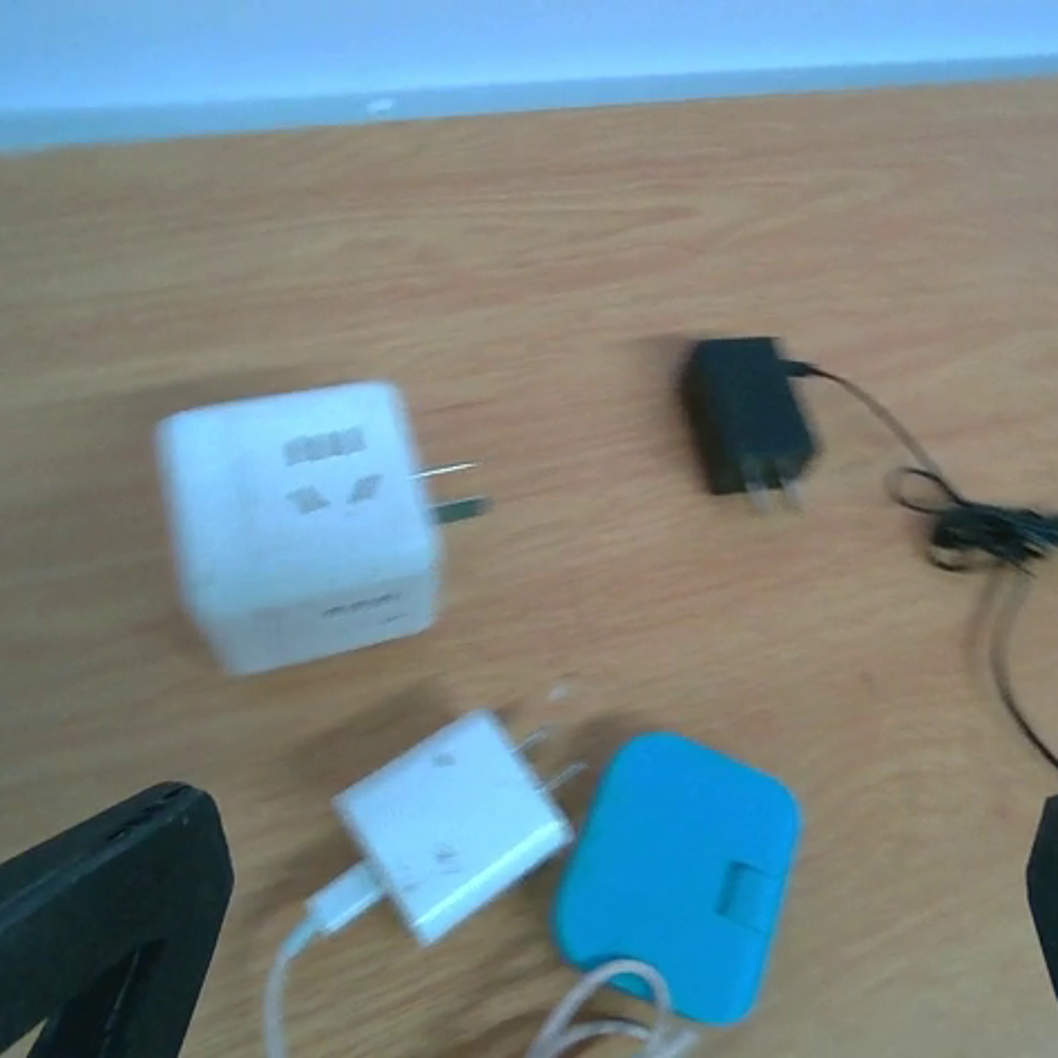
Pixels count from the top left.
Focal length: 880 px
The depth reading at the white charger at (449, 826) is 21.1 cm.
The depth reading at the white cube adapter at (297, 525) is 20.6 cm.
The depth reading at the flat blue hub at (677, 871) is 22.7 cm.
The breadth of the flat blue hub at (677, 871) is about 5.7 cm.
